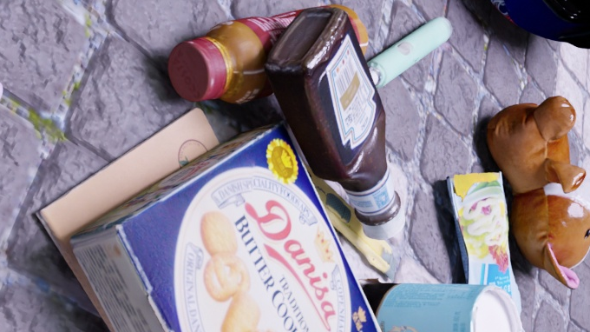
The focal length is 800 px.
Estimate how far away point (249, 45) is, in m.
0.55
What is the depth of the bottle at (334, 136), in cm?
58.8
